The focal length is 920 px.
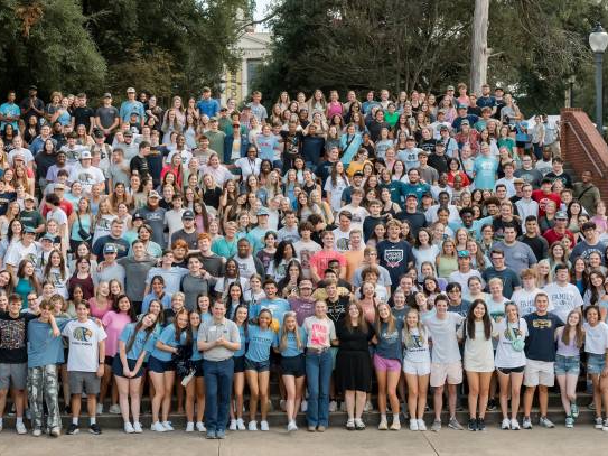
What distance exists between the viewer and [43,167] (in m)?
16.0

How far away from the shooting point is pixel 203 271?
39.0 feet

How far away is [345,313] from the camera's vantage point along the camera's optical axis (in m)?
11.5

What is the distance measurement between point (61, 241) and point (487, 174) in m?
7.57

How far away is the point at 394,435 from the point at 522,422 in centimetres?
170

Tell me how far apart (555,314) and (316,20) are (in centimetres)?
2640

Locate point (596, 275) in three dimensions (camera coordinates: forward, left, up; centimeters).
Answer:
(1201, -375, -60)

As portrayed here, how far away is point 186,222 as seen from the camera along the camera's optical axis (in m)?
13.2

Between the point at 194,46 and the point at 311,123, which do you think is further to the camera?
the point at 194,46

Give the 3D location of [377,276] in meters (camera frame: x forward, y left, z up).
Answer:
(12.01, -0.96, -0.63)

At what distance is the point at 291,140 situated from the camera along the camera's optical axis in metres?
16.8

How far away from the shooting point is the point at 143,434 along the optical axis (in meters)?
11.1

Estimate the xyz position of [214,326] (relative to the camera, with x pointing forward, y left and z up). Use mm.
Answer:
(11063, 1082, -1190)

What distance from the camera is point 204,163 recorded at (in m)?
16.2

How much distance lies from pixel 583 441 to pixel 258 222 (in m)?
5.44

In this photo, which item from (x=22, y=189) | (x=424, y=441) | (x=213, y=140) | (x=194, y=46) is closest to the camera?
(x=424, y=441)

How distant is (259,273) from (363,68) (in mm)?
23351

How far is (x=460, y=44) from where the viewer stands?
34.7 metres

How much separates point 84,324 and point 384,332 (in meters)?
3.67

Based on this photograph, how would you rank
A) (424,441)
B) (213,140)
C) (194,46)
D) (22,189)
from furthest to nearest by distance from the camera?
1. (194,46)
2. (213,140)
3. (22,189)
4. (424,441)

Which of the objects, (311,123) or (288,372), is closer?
(288,372)

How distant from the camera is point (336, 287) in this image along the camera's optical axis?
11.5 meters
